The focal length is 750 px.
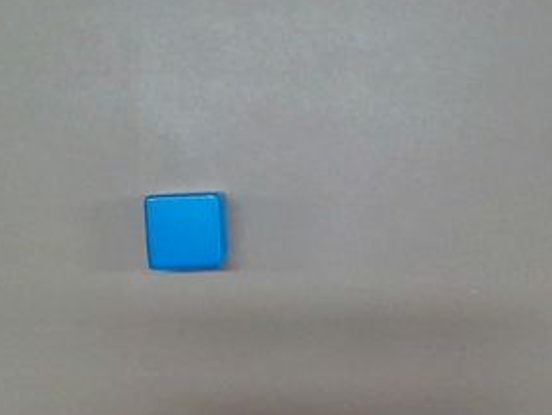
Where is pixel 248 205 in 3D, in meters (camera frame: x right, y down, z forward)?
(-0.020, 0.000, 0.549)

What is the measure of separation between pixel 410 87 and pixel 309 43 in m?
0.078

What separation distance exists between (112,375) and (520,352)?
1.008 feet

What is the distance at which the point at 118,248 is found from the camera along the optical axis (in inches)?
21.78

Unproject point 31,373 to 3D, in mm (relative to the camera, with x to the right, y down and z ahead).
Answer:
(-185, 126, 559)

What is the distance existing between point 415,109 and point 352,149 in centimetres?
5.4

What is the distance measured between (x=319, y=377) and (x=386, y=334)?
6.0 cm

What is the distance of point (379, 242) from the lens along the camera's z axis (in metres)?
0.548

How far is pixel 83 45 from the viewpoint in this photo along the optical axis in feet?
1.796

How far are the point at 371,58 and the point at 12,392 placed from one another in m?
0.365

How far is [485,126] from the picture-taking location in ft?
1.781

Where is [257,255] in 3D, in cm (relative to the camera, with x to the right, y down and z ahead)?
(-1.3, 3.6, 55.1)

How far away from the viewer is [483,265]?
1.794ft

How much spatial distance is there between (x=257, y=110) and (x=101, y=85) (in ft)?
0.372

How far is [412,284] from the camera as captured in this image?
0.549m

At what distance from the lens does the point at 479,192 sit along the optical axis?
545 mm

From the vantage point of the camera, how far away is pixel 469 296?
548 millimetres

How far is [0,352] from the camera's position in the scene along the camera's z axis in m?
0.559
